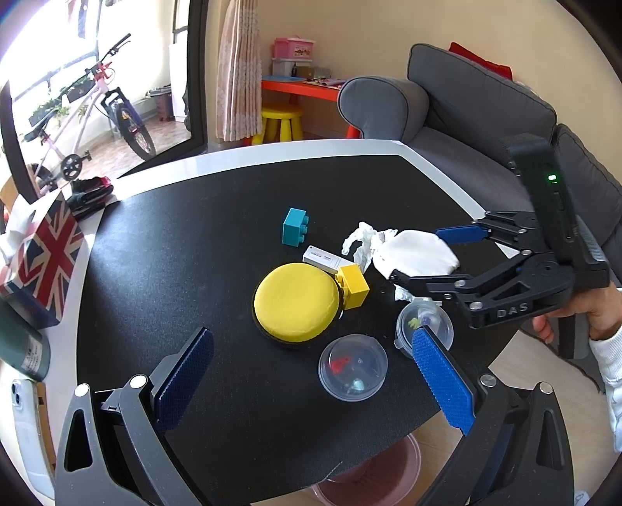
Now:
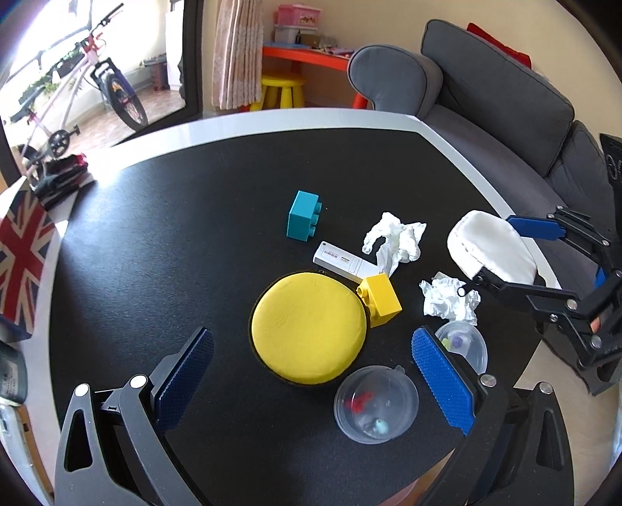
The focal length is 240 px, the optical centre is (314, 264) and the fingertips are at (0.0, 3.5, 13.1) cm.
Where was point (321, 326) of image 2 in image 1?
[304, 298]
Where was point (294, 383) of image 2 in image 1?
[283, 341]
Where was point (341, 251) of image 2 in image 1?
[325, 252]
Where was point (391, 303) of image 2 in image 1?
[360, 285]
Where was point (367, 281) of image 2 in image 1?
[341, 270]
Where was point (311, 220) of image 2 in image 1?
[300, 229]
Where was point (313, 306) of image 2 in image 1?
[298, 284]
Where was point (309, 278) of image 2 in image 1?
[296, 266]
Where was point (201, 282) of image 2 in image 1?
[215, 276]
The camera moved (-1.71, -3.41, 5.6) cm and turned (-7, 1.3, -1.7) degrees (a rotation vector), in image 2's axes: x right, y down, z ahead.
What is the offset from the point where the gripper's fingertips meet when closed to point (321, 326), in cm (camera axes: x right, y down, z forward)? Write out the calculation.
Match in image 1: (304, 298)
Lens distortion: small
Corrected for the turn = (304, 298) rotated by (7, -1.3, 1.7) degrees = (298, 268)
Disparity in y = 268 - 326 = -58 px
Pixels from centre = 268 - 264 = 4 px
Depth = (focal length · move down - pixels from centre · move ahead) / disparity = (240 · (-3.41) - 4 · 5.6) / (-58) = (-818.4 - 22.4) / (-58) = -840.8 / (-58) = 14.5 cm
Right of the camera ≈ 0.4 cm
Down from the camera ≈ 3.9 cm
Offset = (right, down, depth) - fingertips = (0.4, 3.9, 14.5) - (0.0, 3.5, 13.1) = (0.4, 0.4, 1.4) cm
Would the fingertips close on that exact spot? maybe
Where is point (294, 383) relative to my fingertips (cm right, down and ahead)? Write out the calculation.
Match in image 1: (283, 341)
Lens distortion: too large to triangulate
Depth by eye ≈ 13.1 cm
Right of the camera ≈ -1.2 cm
Down from the camera ≈ 7.2 cm
Offset = (right, down, depth) - fingertips = (-1.2, 7.2, 13.1) - (0.0, 3.5, 13.1) = (-1.2, 3.7, 0.0) cm
Would the fingertips close on that exact spot? no
